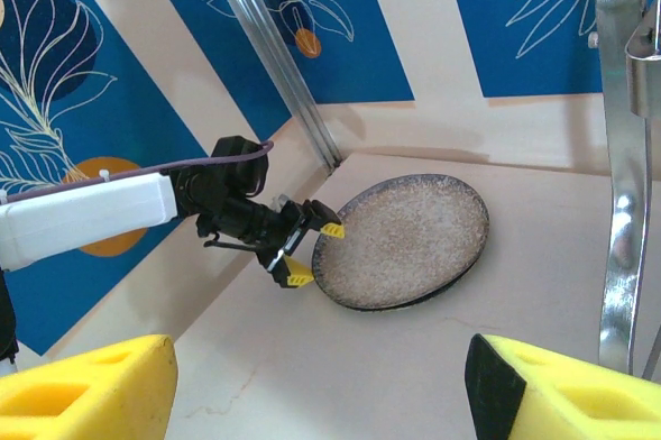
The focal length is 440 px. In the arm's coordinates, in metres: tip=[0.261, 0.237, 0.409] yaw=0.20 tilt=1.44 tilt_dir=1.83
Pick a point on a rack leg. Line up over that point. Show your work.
Rack leg: at (621, 156)
Where the gripper would land: below the picture
Gap right in the picture: about 0.142 m
Gap up in the picture: about 0.174 m
Picture right, in the arm's axes = (cos(yaw), sin(yaw)) = (cos(0.20), sin(0.20)) = (0.980, 0.199)
Picture up, in the arm's axes = (-sin(yaw), cos(yaw)) = (-0.199, 0.980)
Move = gap right * picture right + gap up * picture up = 0.142 * (0.980, 0.199) + 0.174 * (-0.199, 0.980) = (0.105, 0.199) m
New position = tip + move = (0.261, 0.237) + (0.105, 0.199) = (0.366, 0.436) m
Length of the move = sqrt(0.105^2 + 0.199^2) = 0.225 m
Lined up already (within 0.02 m)? 0.225 >= 0.02, so no
